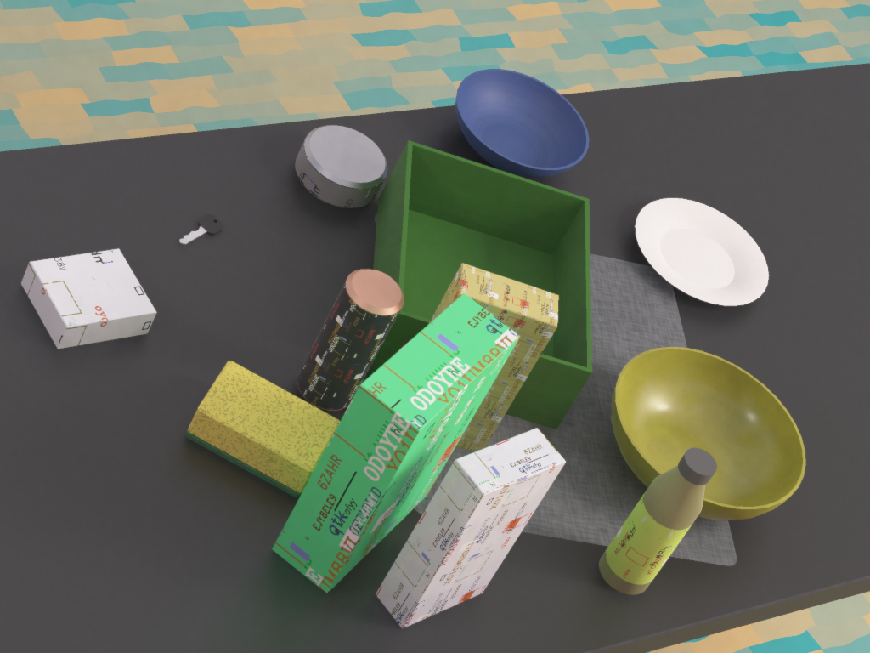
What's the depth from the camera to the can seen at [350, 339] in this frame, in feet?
roughly 7.1 feet
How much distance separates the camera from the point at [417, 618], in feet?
roughly 6.8 feet
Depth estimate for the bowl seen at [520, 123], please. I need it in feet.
roughly 8.5 feet
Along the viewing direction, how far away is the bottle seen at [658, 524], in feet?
roughly 7.0 feet
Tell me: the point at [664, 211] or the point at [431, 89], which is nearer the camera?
the point at [664, 211]
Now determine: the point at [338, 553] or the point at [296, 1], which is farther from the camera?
the point at [296, 1]
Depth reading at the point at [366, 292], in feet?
roughly 7.0 feet
